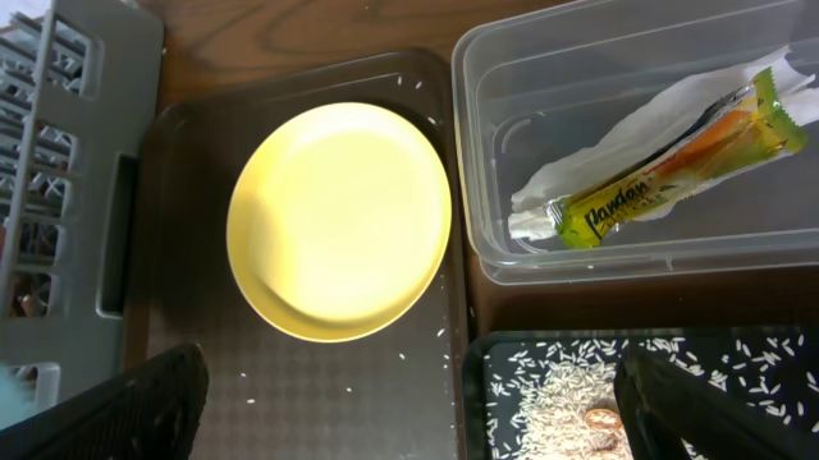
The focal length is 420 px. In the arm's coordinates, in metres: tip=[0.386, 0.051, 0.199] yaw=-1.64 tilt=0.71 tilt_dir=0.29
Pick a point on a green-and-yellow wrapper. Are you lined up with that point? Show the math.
Green-and-yellow wrapper: at (744, 134)
Spot straight below the gripper: (491, 343)
Offset right in the picture: about 0.145 m
Offset up in the picture: about 0.113 m
Picture right, in the arm's axes = (cos(yaw), sin(yaw)) = (cos(-1.64), sin(-1.64)) = (-0.069, -0.998)
Picture up, in the arm's axes = (-sin(yaw), cos(yaw)) = (0.998, -0.069)
Move = offset right * picture right + offset up * picture up = 0.145 * (-0.069, -0.998) + 0.113 * (0.998, -0.069) = (0.103, -0.153) m
New position = tip + move = (0.386, 0.051) + (0.103, -0.153) = (0.489, -0.102) m
Distance to move = sqrt(0.103^2 + (-0.153)^2) = 0.184 m
Lined up (within 0.02 m)? 0.184 >= 0.02, so no
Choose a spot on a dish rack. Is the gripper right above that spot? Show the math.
Dish rack: at (81, 53)
Spot straight below the gripper: (491, 343)
Offset right in the picture: about -0.341 m
Offset up in the picture: about 0.242 m
Picture right, in the arm's axes = (cos(yaw), sin(yaw)) = (cos(-1.64), sin(-1.64)) = (-0.069, -0.998)
Picture up, in the arm's axes = (-sin(yaw), cos(yaw)) = (0.998, -0.069)
Move = offset right * picture right + offset up * picture up = -0.341 * (-0.069, -0.998) + 0.242 * (0.998, -0.069) = (0.265, 0.324) m
New position = tip + move = (0.386, 0.051) + (0.265, 0.324) = (0.651, 0.375) m
Distance to move = sqrt(0.265^2 + 0.324^2) = 0.419 m
Lined up (within 0.02 m)? 0.419 >= 0.02, so no
